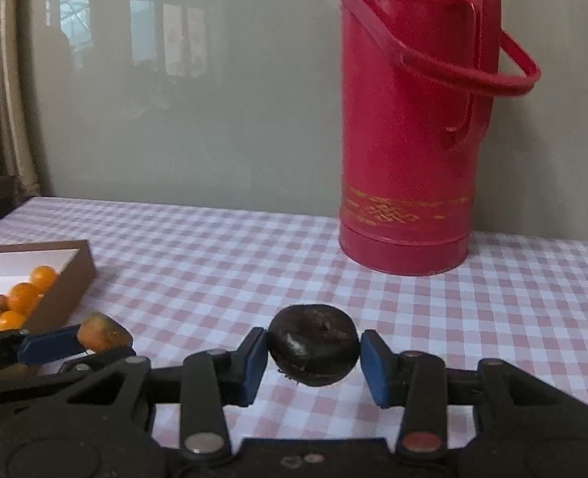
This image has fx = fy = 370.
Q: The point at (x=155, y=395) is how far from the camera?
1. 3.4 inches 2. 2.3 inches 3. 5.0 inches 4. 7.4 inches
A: 1.
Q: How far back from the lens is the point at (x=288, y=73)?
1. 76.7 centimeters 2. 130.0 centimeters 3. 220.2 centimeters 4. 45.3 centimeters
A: 4.
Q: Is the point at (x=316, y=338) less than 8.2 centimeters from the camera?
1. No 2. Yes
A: 1.
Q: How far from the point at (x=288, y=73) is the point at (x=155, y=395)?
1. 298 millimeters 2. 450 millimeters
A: 2.
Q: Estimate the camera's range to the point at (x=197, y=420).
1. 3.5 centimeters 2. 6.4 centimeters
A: 2.
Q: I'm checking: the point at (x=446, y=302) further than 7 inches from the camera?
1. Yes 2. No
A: 1.
